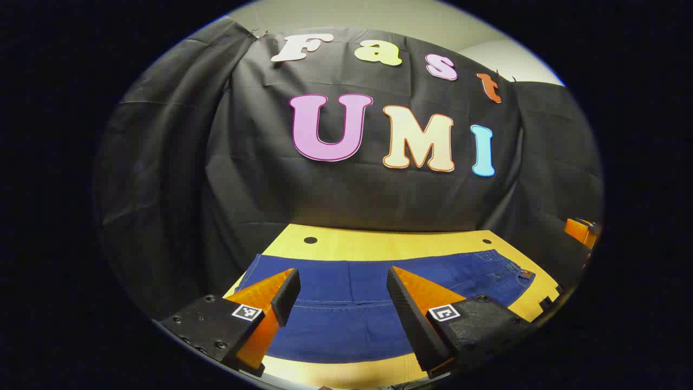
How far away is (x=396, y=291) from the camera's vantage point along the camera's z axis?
4.57 inches

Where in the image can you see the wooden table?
(379, 244)

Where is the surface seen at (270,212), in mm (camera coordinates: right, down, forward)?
(-339, 70, 725)

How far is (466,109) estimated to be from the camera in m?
0.574

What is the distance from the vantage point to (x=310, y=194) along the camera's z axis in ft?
2.268

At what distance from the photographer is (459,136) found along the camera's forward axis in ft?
1.997

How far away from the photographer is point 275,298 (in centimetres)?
9.0

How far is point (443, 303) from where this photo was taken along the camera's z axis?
0.259 feet

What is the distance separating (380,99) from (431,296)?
728 millimetres

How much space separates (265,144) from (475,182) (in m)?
0.966

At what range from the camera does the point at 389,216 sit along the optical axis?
695mm

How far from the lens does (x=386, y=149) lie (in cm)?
62.9

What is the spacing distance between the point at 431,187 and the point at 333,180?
0.405 metres

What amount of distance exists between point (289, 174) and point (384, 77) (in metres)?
0.635

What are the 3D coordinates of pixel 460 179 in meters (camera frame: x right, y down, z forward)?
(0.512, -0.095, 0.648)
